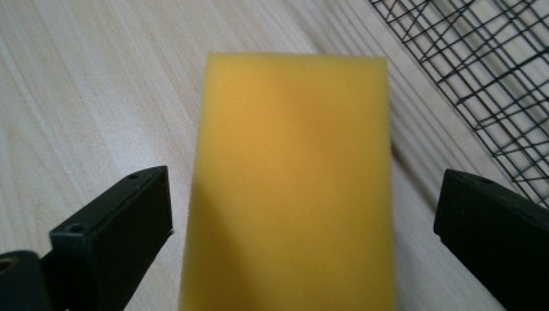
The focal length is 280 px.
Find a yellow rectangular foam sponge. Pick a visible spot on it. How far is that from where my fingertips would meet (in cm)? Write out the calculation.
Where the fingertips would meet: at (296, 171), depth: about 11.2 cm
Yellow rectangular foam sponge: at (290, 188), depth: about 9.7 cm
Forward = object depth - fingertip depth = 9.7 - 11.2 = -1.5 cm
Right of the fingertips: about -0.3 cm
Down from the fingertips: about 0.5 cm
Straight-line distance = sqrt(forward^2 + right^2 + down^2) = sqrt((-1.5)^2 + (-0.3)^2 + 0.5^2) = 1.6 cm
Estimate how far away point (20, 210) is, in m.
0.130
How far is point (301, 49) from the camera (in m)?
0.141
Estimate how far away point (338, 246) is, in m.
0.092
